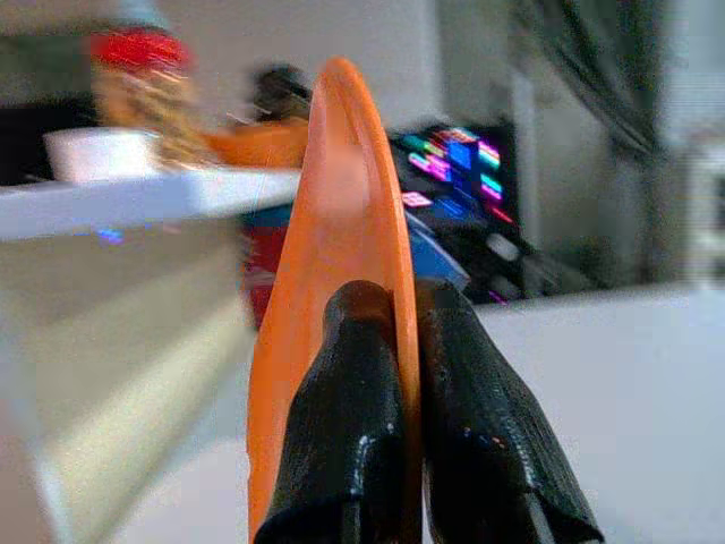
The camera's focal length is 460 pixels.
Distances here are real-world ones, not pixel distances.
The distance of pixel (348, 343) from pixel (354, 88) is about 0.072m.
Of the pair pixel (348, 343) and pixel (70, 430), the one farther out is pixel (70, 430).
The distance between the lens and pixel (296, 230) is 0.197m.
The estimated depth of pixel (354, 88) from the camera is 0.113m.
